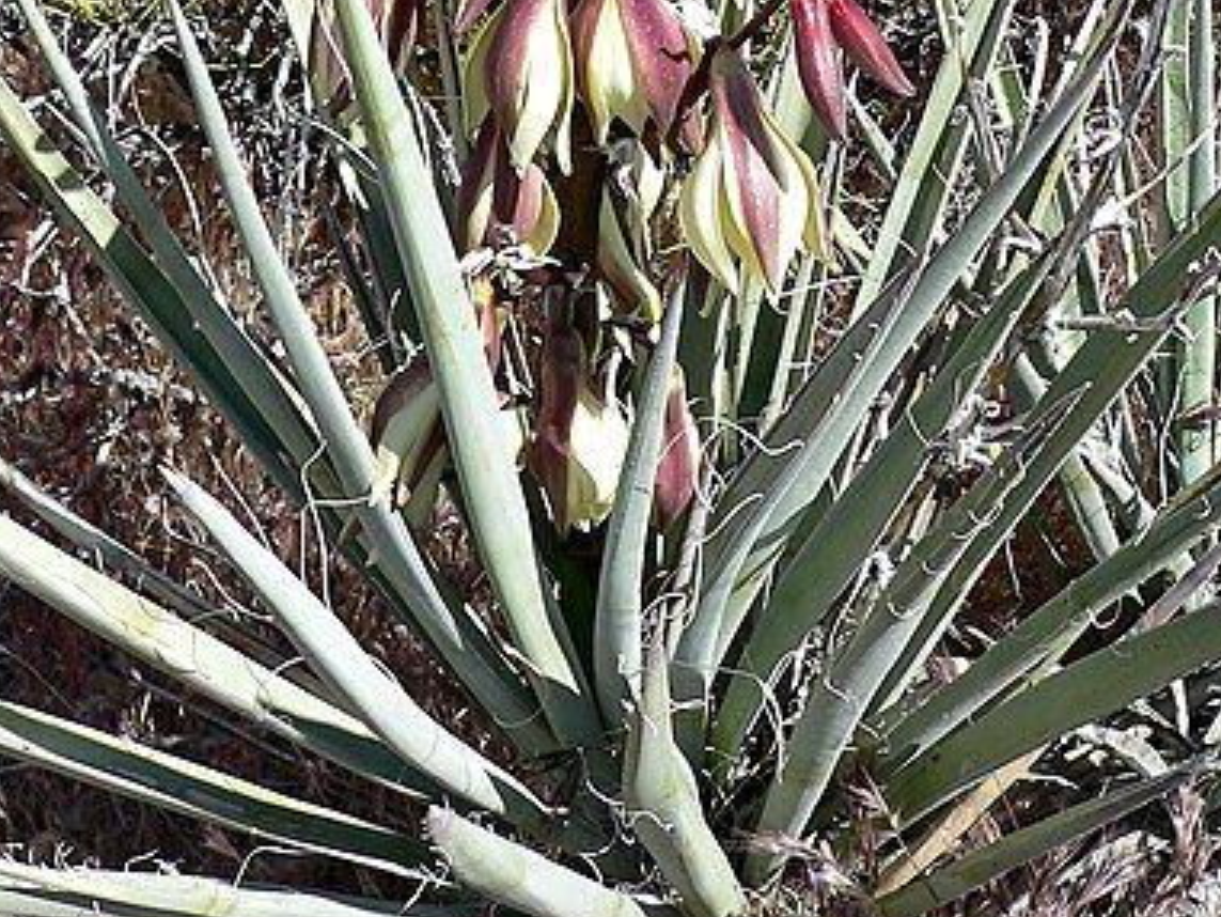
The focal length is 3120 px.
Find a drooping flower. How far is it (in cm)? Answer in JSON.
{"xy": [748, 187], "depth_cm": 92.9}
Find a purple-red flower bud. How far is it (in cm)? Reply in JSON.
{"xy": [533, 56], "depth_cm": 91.9}
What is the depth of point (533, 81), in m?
0.918
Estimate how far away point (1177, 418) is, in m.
1.181
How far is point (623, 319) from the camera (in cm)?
101.0
